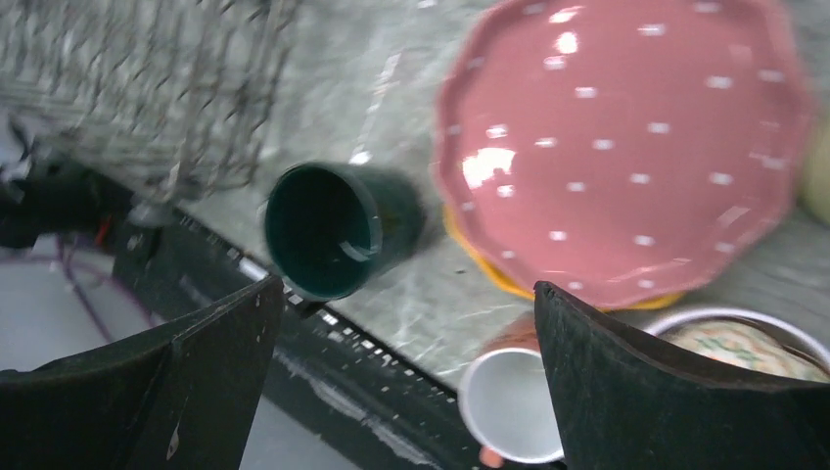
Sweeping left in the camera image, does the gripper travel toward or away from the dark green mug at (344, 214)?
Answer: toward
If the dish rack at (142, 77) were knocked straight sideways toward the farther of the photo's left and right edges, which edge would it head for, left or right?
Answer: right
